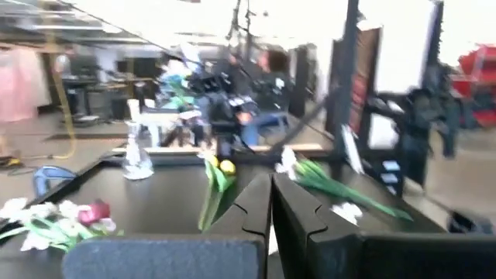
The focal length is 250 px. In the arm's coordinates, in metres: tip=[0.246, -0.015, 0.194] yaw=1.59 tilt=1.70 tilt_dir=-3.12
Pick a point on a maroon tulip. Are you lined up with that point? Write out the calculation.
Maroon tulip: pixel (91, 215)
Where the gripper would land if lowered straight down: below the picture
Error right in the picture ≈ -0.264 m
Error up in the picture ≈ 0.261 m
Picture right, in the arm's axes = (cos(yaw), sin(yaw)) = (cos(1.59), sin(1.59)) = (-0.019, 1.000)
Picture up, in the arm's axes = (-sin(yaw), cos(yaw)) = (-1.000, -0.019)
Move = error right × picture right + error up × picture up = -0.264 × (-0.019, 1.000) + 0.261 × (-1.000, -0.019) = (-0.256, -0.269) m
Goal = tip + move = (0.246, -0.015) + (-0.256, -0.269) = (-0.010, -0.284) m
Length of the move = √((-0.256)² + (-0.269)²) = 0.371 m
Lined up (within 0.02 m)? 0.371 ≥ 0.02, so no
